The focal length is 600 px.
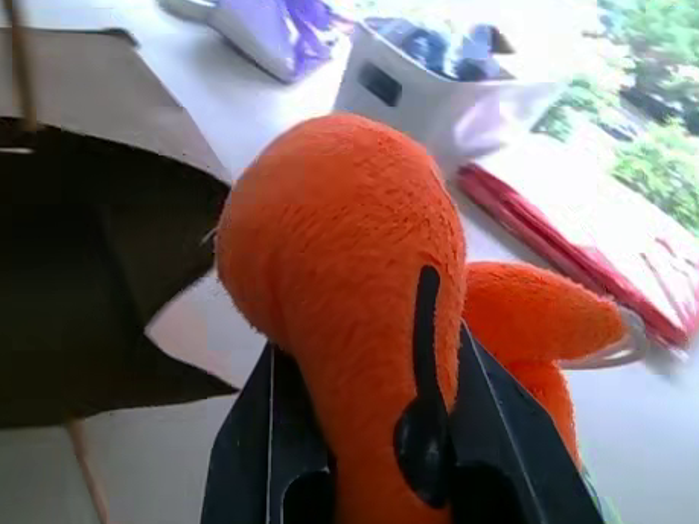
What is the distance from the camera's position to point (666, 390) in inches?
18.65

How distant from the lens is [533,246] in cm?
51.6

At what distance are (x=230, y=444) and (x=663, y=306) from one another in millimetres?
514

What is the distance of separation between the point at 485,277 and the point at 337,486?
6.8 centimetres

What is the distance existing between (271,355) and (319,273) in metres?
0.015

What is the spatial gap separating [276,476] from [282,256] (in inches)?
1.01

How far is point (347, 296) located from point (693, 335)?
1.901ft

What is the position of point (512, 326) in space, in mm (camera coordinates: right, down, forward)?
(31, 12, 117)

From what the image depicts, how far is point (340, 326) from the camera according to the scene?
0.217 ft

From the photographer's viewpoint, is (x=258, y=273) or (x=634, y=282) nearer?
(x=258, y=273)

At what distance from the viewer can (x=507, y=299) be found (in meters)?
0.118

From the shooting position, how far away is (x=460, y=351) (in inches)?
3.02

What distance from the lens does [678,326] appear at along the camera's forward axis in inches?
19.68

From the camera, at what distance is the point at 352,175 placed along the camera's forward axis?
0.074 m

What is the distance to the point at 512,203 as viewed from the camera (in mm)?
524

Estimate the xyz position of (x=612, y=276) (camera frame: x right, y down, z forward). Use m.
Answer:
(0.211, 0.012, 0.504)

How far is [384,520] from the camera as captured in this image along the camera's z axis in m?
0.060

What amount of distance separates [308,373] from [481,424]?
2.0cm

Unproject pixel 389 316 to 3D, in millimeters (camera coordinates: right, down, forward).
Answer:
(4, 6, 66)

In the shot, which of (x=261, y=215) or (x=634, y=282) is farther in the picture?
(x=634, y=282)
